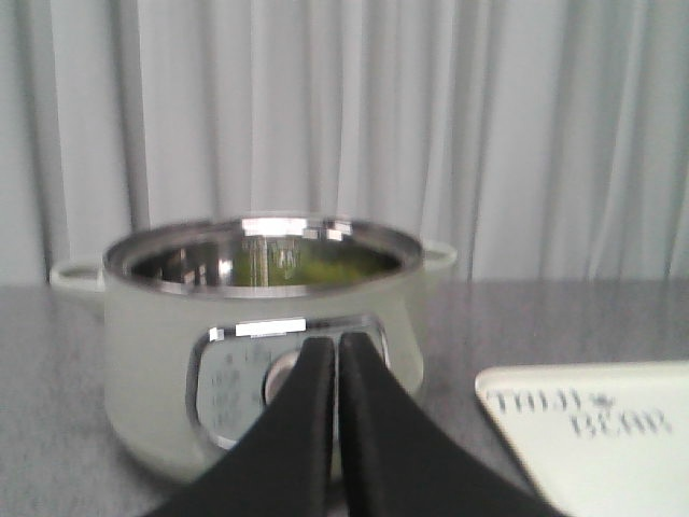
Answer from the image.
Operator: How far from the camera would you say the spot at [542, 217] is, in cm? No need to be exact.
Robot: Approx. 79 cm
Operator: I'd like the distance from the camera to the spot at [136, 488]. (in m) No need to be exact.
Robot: Approx. 0.35 m
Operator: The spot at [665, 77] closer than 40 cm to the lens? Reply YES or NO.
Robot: NO
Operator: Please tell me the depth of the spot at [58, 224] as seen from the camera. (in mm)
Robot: Approx. 772 mm
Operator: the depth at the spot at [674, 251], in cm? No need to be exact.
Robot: Approx. 83 cm
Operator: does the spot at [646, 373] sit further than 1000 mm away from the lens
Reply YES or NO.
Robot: NO
